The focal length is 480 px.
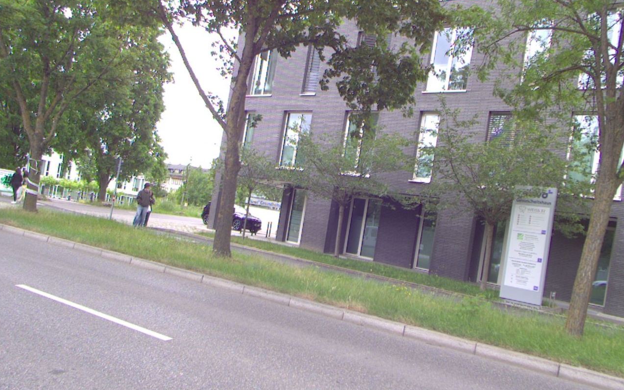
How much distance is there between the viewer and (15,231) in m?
12.3

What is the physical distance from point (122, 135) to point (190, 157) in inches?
362

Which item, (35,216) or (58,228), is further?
(35,216)

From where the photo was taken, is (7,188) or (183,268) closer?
(183,268)

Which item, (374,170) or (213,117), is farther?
(374,170)

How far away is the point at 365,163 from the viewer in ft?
52.2

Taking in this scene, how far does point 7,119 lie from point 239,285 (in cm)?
2645

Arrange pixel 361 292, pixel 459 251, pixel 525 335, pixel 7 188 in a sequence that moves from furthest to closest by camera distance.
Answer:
pixel 7 188
pixel 459 251
pixel 361 292
pixel 525 335

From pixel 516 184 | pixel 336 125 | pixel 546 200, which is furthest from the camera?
pixel 336 125

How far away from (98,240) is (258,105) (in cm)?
1435

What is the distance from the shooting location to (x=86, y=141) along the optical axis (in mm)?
33580

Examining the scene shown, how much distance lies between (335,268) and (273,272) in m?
3.49

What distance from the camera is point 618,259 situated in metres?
14.9

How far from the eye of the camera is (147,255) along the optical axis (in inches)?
408

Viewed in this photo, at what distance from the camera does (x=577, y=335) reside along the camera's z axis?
7665 millimetres

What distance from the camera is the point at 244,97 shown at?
12.1 m

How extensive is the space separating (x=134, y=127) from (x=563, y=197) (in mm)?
28970

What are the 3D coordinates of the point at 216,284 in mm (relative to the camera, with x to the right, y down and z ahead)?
(-1747, 1582, 8742)

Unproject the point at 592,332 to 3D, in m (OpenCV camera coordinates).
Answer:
(5.09, 2.40, 8.71)

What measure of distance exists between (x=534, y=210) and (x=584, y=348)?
6.63 m

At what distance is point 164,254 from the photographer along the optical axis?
35.5 feet

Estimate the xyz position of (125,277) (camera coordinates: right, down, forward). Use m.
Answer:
(-3.29, 1.41, 8.45)

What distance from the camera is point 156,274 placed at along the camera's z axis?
9311mm
